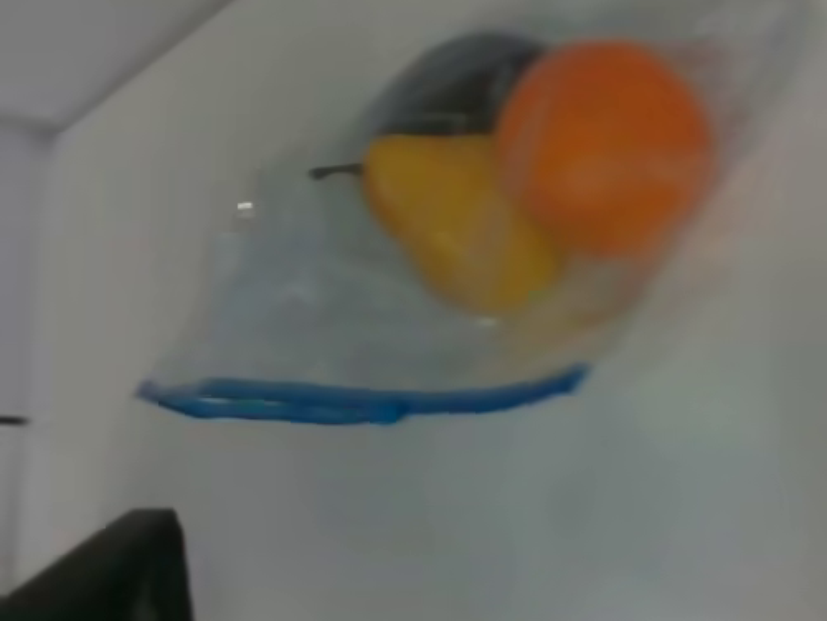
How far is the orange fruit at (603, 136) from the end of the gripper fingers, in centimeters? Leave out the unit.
22.6

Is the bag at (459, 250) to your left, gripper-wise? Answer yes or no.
yes

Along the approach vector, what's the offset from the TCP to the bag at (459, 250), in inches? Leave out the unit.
9.9

